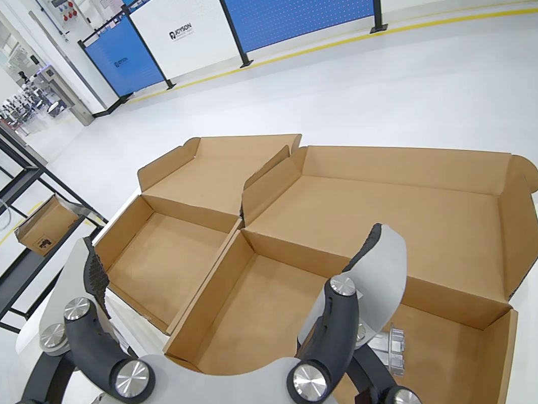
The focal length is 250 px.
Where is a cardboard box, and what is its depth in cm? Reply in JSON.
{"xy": [48, 225], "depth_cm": 130.7}
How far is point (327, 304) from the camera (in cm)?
7.4
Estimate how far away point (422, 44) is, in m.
1.81
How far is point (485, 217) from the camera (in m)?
0.28
